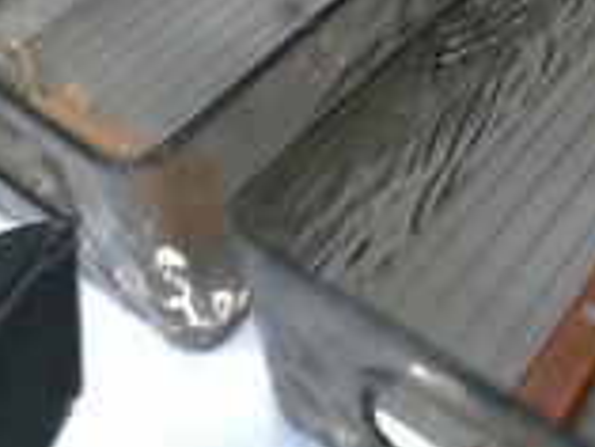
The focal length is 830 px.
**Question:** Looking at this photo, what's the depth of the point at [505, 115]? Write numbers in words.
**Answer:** ten inches

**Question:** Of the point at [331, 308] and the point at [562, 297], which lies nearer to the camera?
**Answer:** the point at [331, 308]

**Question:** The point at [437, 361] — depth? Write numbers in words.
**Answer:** five inches

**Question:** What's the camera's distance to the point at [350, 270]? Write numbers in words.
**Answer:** eight inches

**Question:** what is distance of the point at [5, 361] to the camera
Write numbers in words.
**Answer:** three inches

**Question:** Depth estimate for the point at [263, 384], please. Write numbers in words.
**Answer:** eight inches

